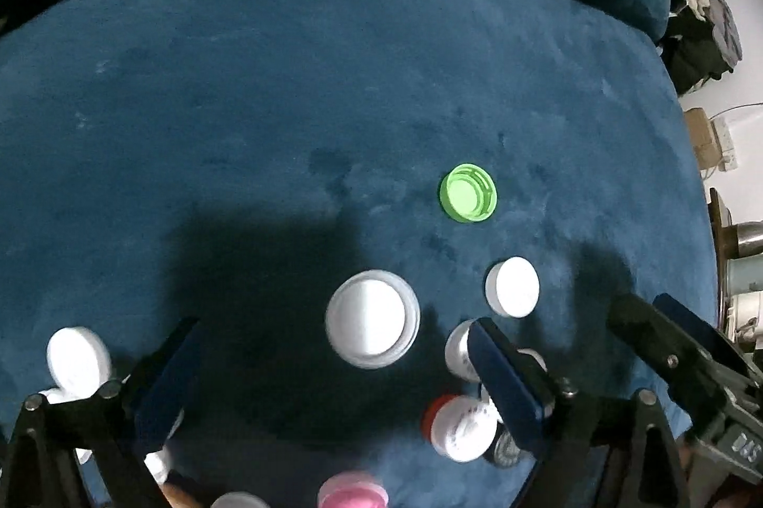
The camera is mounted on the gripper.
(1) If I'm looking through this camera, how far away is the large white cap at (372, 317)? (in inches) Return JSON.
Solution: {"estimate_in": 5.8}
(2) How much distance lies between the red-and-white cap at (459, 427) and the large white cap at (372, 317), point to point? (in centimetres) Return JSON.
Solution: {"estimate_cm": 6.9}
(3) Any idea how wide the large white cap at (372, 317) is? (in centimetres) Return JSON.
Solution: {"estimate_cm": 4.7}
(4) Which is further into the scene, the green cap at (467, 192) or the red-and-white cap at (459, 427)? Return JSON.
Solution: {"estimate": "green cap"}
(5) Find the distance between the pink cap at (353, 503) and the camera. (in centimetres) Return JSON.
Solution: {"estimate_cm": 10.8}
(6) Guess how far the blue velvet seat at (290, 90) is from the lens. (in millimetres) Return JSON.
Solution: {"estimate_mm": 164}
